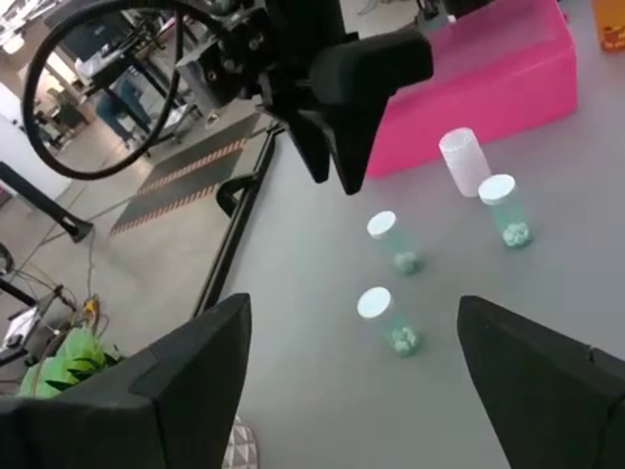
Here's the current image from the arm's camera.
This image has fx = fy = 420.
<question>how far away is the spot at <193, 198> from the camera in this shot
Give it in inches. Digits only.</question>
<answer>122.1</answer>
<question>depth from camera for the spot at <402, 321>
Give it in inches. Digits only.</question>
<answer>12.9</answer>
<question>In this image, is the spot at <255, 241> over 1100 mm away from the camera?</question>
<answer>nope</answer>
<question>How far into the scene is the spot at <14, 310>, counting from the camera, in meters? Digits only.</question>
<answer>3.291</answer>
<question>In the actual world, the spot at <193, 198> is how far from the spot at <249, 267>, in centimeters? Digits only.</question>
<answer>270.1</answer>
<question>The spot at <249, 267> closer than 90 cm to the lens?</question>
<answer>yep</answer>
